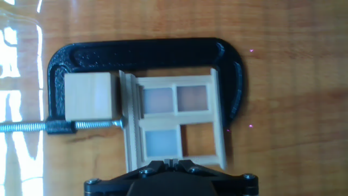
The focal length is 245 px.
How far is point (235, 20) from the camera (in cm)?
40.1
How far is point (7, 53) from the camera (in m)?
0.379
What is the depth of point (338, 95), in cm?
40.6
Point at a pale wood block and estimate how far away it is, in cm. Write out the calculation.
Position in the image: (91, 96)
Edge pixels: (64, 97), (120, 97)
Apparent size = 120 - 64 = 56 px
Actual size ≈ 7.4 cm
Depth = focal length · actual size / apparent size = 245 · 7.4 / 56 = 32.4 cm
